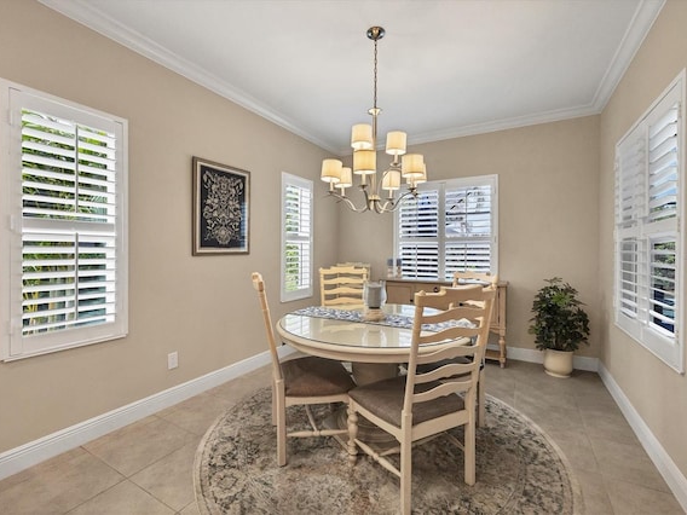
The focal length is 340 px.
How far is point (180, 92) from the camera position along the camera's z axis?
2802 millimetres

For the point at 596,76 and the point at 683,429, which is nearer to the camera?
the point at 683,429

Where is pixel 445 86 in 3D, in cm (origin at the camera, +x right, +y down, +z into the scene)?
(93, -157, 316)

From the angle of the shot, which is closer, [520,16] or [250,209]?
[520,16]

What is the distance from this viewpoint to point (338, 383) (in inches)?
80.8

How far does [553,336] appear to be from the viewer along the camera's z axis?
342cm

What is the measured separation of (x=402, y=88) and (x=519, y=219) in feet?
6.56

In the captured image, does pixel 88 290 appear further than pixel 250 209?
No

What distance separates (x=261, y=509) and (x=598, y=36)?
141 inches

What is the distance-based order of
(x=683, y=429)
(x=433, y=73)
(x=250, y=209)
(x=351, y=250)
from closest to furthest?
(x=683, y=429)
(x=433, y=73)
(x=250, y=209)
(x=351, y=250)

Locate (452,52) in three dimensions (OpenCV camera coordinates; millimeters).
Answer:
(828, -1553, 2615)

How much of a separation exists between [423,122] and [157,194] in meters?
2.98

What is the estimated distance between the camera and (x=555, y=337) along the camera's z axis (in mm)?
3441

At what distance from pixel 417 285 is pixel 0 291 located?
3601 mm

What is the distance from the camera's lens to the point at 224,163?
321 cm

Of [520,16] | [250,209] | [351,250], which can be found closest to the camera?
[520,16]

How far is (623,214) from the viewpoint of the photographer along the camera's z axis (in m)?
2.75

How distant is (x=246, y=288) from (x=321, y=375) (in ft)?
5.50

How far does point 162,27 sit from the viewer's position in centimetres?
234

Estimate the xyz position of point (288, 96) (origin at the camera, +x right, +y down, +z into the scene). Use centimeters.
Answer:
(-54, -159, 338)

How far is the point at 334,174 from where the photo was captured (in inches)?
95.5

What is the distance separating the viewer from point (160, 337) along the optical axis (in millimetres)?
2695

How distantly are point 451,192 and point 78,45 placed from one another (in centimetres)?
375
